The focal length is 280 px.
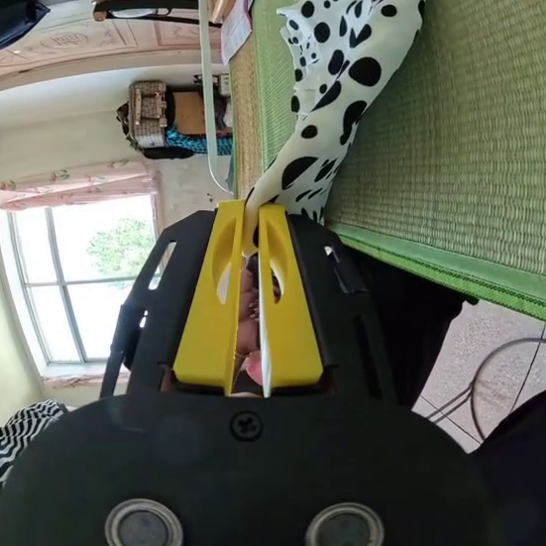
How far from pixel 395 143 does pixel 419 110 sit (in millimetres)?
45

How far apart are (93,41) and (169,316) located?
210.1cm

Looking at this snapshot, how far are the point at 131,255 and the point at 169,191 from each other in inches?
39.58

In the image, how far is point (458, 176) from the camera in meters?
0.200

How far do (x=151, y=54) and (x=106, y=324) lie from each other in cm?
354.7

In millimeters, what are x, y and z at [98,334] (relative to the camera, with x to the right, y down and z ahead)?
(-2546, 1031, 3665)

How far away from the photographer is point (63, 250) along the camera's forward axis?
9.946 feet

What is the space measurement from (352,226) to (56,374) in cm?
492.8

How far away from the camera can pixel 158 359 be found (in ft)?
0.213

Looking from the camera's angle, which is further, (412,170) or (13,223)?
(13,223)

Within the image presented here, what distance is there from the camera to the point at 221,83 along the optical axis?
1.944 m

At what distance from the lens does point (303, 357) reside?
0.070 m

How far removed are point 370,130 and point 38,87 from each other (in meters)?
2.725

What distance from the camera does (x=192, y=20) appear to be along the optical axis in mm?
946

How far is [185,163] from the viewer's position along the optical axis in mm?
2872

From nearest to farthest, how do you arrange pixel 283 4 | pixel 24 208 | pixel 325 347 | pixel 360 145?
pixel 325 347, pixel 360 145, pixel 283 4, pixel 24 208

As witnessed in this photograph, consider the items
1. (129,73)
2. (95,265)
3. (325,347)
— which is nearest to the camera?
(325,347)

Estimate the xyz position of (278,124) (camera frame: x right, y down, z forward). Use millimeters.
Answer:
(17, -320, 547)

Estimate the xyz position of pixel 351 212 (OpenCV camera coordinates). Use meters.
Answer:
(0.104, -0.076, 0.353)

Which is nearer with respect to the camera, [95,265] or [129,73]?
[129,73]

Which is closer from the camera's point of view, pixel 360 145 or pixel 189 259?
pixel 189 259

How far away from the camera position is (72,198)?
259.1cm

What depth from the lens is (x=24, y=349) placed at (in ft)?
10.375
